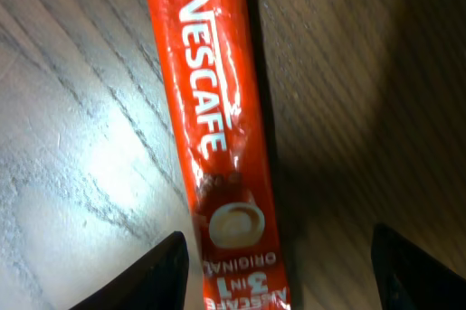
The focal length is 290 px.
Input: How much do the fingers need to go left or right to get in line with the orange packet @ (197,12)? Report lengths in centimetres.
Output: 2.0 left
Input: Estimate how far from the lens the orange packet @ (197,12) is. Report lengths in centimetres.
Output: 8.0
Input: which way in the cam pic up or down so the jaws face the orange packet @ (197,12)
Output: up
